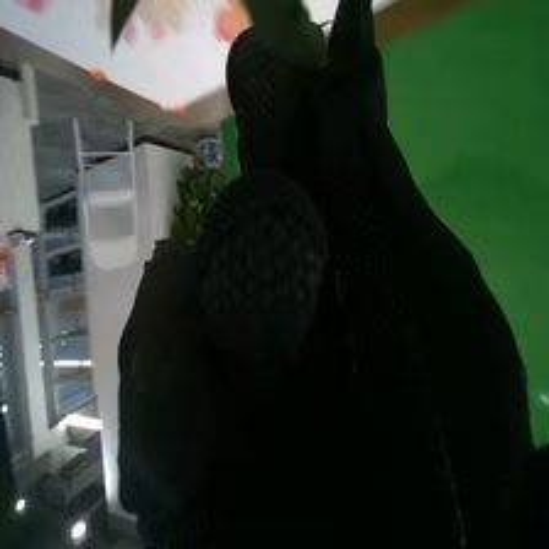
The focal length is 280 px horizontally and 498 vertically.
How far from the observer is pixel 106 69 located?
25.8cm

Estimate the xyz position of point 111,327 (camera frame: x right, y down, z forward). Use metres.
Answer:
(-1.761, 0.325, 2.927)

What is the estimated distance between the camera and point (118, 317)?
9.490 feet

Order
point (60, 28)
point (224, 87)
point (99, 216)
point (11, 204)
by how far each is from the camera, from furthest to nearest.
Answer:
point (99, 216)
point (11, 204)
point (224, 87)
point (60, 28)

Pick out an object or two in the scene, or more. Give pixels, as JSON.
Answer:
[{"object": "blurred green leaf", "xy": [290, 28]}]

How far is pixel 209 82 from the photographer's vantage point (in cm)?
30.9

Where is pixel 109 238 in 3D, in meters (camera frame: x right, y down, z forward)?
(-1.601, -0.182, 2.622)

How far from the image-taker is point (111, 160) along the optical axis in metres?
2.656

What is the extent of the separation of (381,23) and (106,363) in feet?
11.176

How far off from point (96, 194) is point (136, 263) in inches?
19.61

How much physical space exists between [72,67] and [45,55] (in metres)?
0.020

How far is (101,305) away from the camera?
2.955 meters

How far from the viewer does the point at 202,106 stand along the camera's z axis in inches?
13.94

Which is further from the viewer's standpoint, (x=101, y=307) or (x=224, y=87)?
(x=101, y=307)

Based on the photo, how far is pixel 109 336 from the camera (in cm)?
294.6

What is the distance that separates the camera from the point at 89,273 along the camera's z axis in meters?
2.983

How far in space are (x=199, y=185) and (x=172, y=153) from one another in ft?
1.113

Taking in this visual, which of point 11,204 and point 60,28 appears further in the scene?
point 11,204
